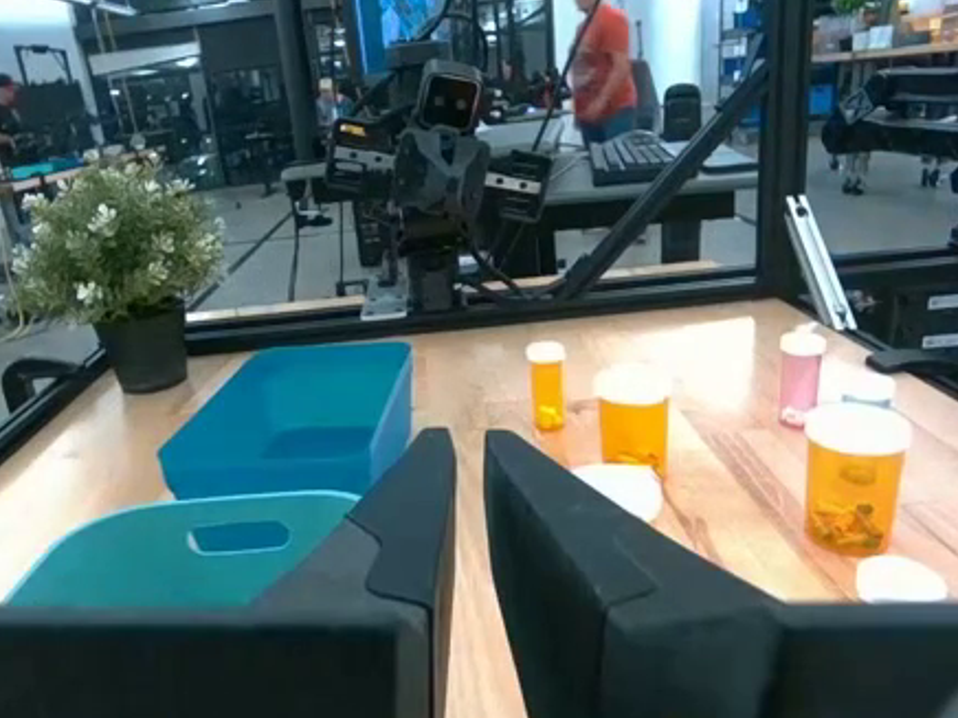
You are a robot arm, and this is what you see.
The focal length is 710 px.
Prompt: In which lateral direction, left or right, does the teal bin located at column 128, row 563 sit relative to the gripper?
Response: Left

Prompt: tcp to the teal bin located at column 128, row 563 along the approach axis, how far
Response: Approximately 7 inches

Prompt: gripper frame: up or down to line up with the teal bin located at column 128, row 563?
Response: Down

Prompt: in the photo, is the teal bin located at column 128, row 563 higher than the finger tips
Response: No

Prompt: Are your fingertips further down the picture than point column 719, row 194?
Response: Yes

